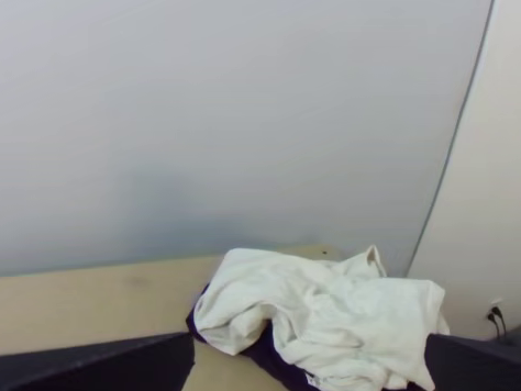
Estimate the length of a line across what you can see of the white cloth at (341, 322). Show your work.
True size ≈ 26.7 cm
Edges: (196, 326), (443, 320)
Size in the image = √((443 − 196)² + (326 − 320)²) = 247 px
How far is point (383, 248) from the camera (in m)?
0.815
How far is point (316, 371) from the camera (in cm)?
36.7
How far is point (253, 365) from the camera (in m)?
0.420
